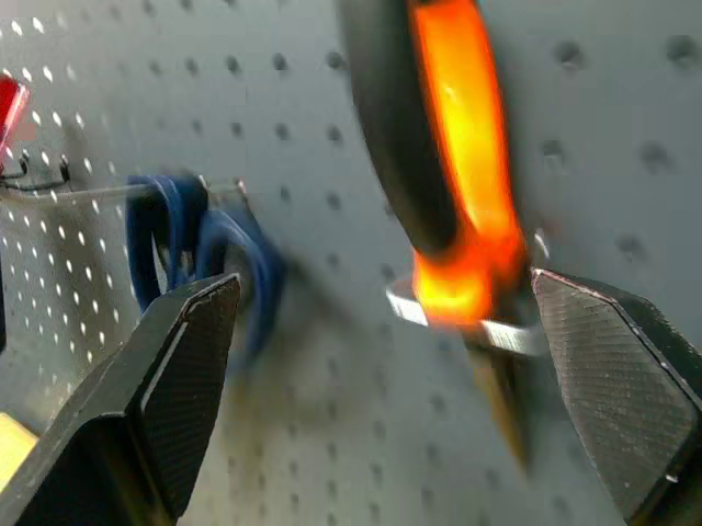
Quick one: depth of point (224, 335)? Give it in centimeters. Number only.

9.2

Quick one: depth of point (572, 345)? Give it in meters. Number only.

0.087

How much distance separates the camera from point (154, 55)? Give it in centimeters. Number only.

22.1

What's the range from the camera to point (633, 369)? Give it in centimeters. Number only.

6.8

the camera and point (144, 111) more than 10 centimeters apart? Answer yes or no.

yes

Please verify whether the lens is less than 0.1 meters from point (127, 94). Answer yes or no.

no

